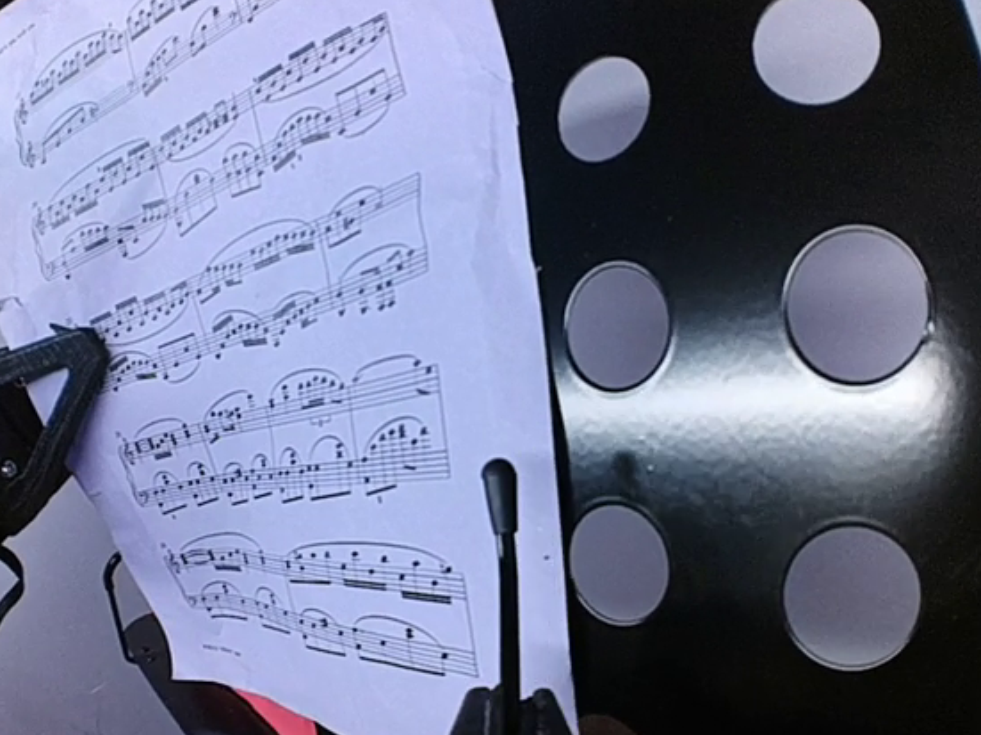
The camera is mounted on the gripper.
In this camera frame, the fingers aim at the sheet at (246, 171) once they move up.
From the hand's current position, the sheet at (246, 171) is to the left.
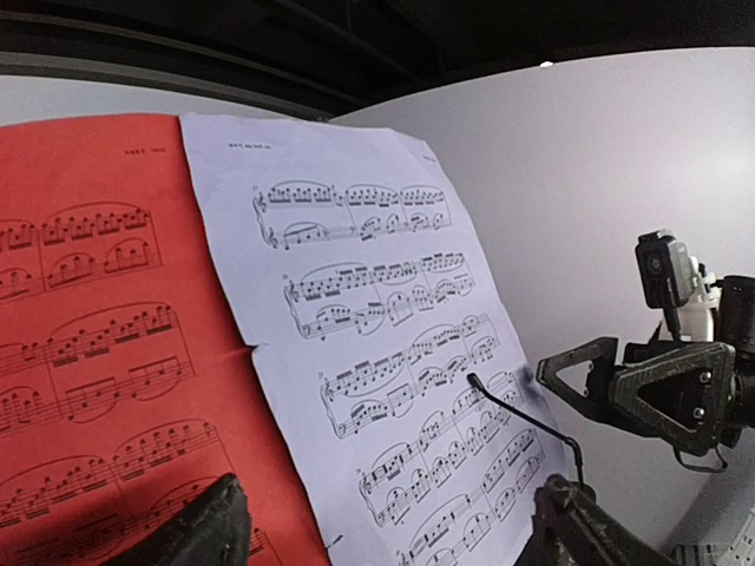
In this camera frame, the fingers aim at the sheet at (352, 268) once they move up.
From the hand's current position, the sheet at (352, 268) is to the left.
